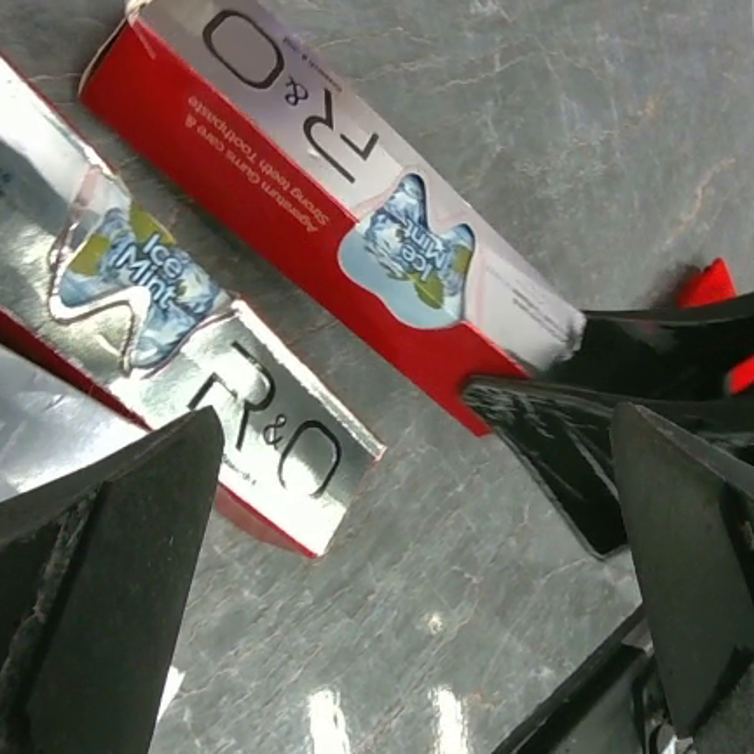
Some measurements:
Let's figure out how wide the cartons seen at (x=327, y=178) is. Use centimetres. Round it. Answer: 6 centimetres.
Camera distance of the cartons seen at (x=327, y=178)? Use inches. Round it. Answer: 8 inches.
